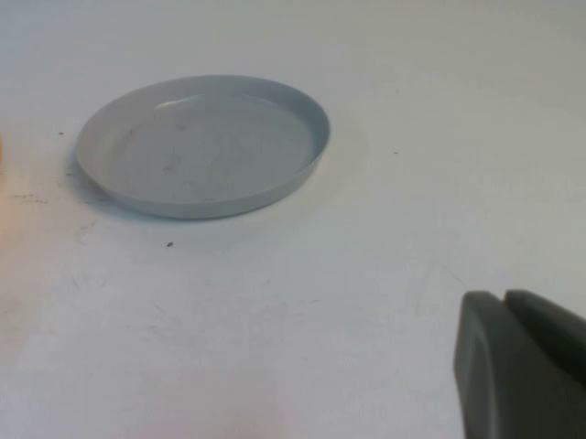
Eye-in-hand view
Along the camera's viewing axis, the grey plate at 211,206 is 34.7 centimetres out.
By my estimate, the spot at pixel 578,162 is 41.3 centimetres from the camera.
Of the two, the spot at pixel 146,26 and the spot at pixel 222,393, the farther is the spot at pixel 146,26.
The z-distance from the camera to the spot at pixel 272,222 is 35.4 centimetres.
